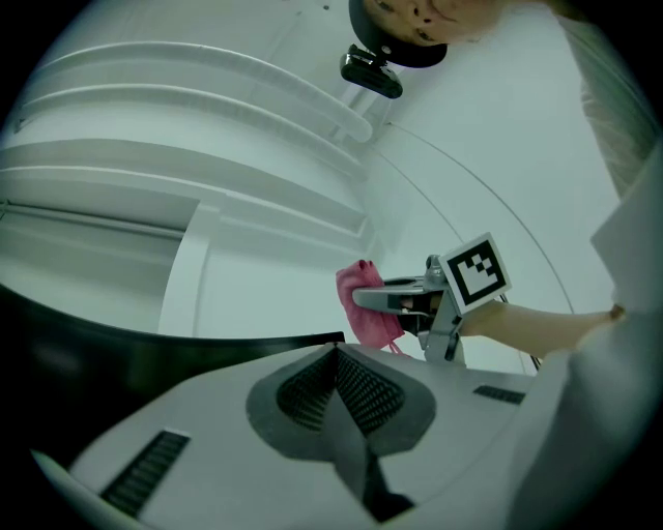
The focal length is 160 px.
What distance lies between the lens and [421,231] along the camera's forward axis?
84.5 centimetres

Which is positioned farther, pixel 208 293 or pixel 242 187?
pixel 242 187

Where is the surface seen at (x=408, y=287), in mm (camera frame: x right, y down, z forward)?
(95, 28, 178)

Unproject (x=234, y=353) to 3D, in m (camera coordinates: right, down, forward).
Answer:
(-0.094, 0.087, 0.127)

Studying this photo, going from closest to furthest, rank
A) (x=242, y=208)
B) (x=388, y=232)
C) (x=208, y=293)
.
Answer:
(x=208, y=293)
(x=242, y=208)
(x=388, y=232)

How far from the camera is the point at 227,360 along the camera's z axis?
11.9cm

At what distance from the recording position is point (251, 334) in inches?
16.46

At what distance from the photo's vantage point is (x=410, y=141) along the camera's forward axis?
982 millimetres

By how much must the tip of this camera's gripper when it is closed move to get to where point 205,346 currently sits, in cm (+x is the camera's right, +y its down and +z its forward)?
(-12.5, 2.4, 0.3)

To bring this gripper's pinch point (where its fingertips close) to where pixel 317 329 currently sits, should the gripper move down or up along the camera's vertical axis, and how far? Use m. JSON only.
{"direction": "down", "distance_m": 0.191}

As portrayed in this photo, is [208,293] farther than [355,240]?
No

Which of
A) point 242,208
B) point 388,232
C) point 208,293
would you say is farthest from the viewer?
point 388,232

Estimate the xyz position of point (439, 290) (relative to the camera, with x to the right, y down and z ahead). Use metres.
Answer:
(0.114, 0.027, 0.143)

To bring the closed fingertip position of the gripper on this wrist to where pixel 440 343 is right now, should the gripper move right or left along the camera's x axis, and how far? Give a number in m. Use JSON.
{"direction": "right", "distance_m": 0.116}

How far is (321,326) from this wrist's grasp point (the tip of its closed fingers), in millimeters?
500

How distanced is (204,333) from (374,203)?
4.153 feet

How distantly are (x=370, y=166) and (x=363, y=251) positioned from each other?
2.870 ft

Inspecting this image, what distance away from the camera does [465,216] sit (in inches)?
25.82

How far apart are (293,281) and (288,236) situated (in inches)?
9.36

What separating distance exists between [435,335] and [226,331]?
0.491 meters

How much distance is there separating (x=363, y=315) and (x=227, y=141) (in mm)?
1112

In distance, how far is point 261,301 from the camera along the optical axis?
0.495m

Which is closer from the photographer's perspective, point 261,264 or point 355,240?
point 261,264

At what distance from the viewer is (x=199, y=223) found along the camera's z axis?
1.555 ft

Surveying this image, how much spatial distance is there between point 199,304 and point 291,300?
0.306 m

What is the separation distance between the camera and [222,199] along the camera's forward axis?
596 millimetres

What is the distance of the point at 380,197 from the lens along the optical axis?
44.42 inches
